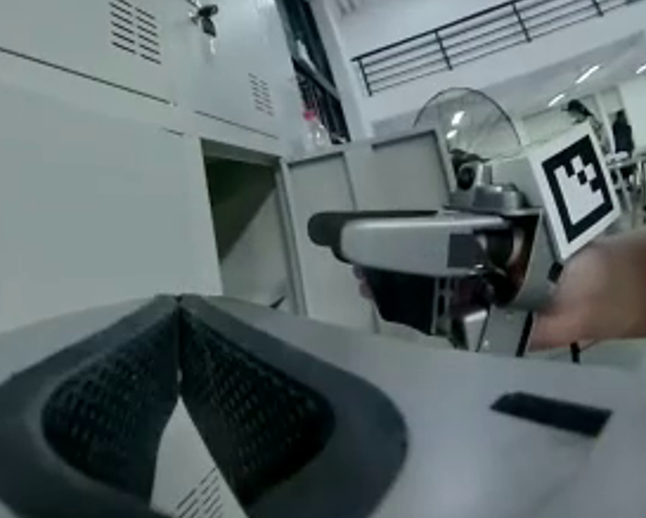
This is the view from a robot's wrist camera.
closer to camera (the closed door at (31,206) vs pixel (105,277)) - the closed door at (31,206)
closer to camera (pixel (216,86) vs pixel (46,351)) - pixel (46,351)
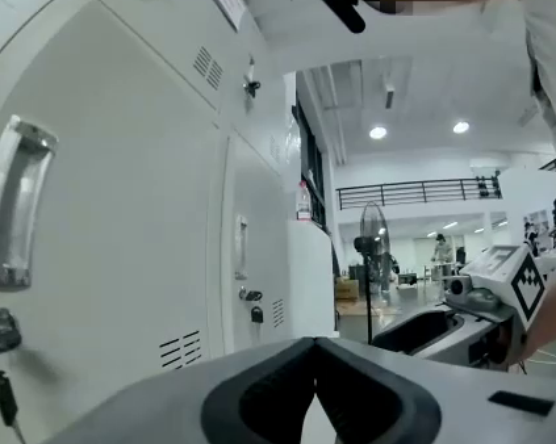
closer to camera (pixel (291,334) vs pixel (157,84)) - pixel (157,84)
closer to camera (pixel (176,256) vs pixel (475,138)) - pixel (176,256)
